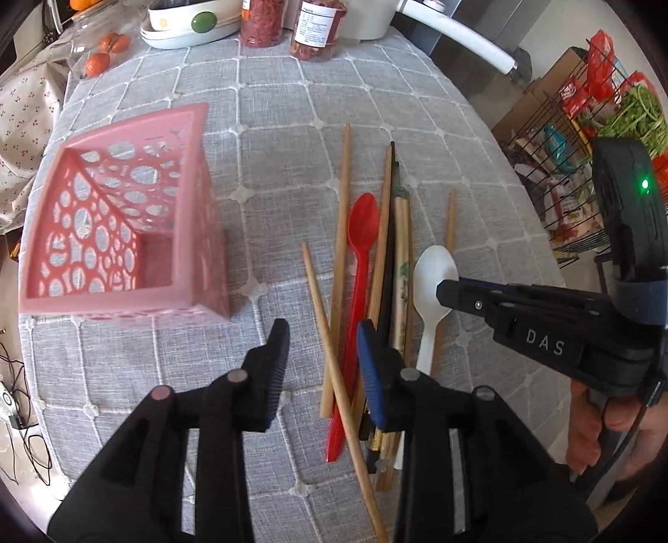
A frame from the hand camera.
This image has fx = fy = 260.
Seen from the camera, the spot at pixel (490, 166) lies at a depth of 25 centimetres.
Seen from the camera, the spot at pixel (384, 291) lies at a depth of 17 centimetres.
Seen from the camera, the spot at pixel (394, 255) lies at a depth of 18 centimetres.
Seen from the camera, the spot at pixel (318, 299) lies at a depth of 16 centimetres.
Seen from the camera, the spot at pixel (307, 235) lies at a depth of 18 centimetres.
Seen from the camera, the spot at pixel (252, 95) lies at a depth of 21 centimetres.
